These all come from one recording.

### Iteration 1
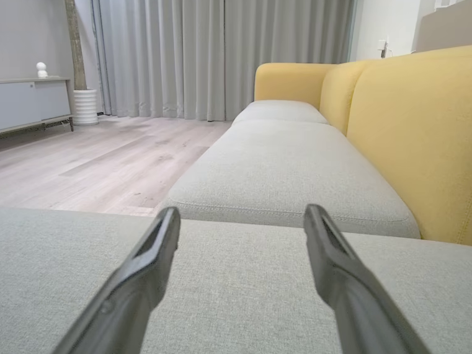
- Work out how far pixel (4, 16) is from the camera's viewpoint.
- 2.49 m

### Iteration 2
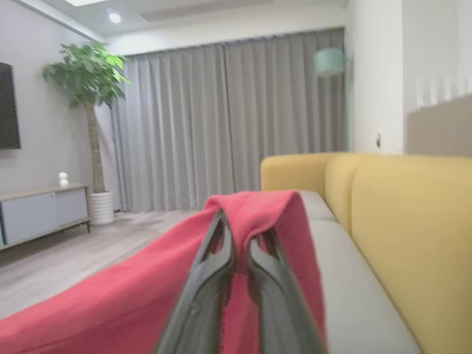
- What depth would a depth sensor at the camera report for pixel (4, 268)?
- 2.10 m
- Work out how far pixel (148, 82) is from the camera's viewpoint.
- 3.89 m
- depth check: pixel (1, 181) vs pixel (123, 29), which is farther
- Pixel (123, 29)
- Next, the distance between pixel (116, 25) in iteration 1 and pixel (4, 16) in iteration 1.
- 1.30 m
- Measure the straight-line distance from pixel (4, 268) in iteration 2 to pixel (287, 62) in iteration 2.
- 3.30 m
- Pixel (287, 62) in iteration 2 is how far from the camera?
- 3.56 m
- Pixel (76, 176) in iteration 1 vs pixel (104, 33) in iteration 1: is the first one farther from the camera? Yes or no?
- No
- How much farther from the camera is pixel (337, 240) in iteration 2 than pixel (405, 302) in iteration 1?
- 0.90 m
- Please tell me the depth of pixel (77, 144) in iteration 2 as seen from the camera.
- 3.39 m
